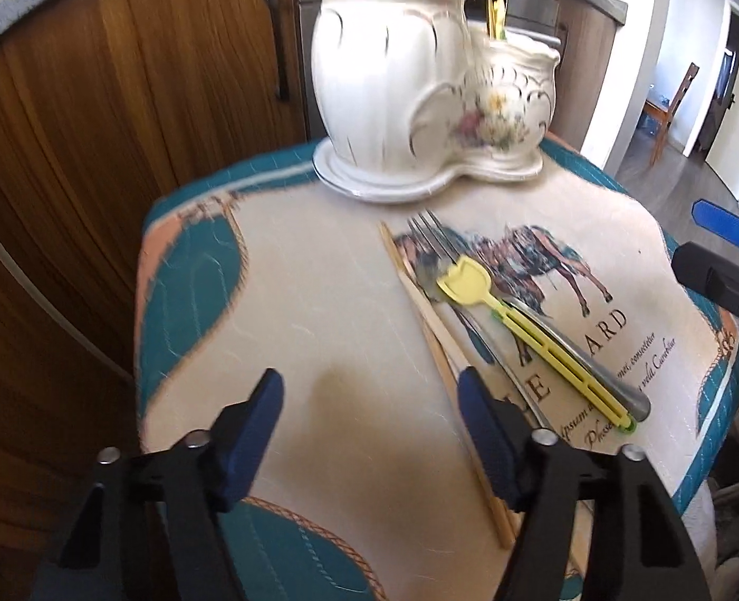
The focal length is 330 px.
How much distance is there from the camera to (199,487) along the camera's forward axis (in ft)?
0.182

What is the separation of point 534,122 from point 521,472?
204 mm

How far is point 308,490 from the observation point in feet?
0.375

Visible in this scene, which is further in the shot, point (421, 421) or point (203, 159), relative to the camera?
point (203, 159)

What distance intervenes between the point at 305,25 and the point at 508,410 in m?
0.424

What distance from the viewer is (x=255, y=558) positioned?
93 millimetres

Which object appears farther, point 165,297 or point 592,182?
point 592,182

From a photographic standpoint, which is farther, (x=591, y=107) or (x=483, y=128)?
(x=591, y=107)

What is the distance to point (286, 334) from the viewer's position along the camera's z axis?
6.17 inches

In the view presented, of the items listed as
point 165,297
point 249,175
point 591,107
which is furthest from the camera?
point 591,107

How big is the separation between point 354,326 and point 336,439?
5.7 centimetres

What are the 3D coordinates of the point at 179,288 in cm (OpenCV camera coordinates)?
(-11.2, -0.7, 16.8)

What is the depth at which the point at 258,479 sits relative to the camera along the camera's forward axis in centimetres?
11.5

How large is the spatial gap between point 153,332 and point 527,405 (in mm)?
198

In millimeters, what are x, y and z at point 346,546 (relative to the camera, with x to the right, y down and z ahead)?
(-9, 97, 101)

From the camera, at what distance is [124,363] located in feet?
1.574

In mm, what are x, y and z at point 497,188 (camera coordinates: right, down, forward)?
(99, -86, 228)

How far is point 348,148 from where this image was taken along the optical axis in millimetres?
178

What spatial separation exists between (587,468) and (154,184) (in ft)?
1.498

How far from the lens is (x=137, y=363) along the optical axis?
0.146m

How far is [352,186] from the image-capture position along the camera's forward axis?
193mm

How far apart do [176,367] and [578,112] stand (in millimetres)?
1144

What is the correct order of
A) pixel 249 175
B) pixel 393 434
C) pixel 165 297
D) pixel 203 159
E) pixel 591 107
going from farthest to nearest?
pixel 591 107
pixel 203 159
pixel 249 175
pixel 165 297
pixel 393 434
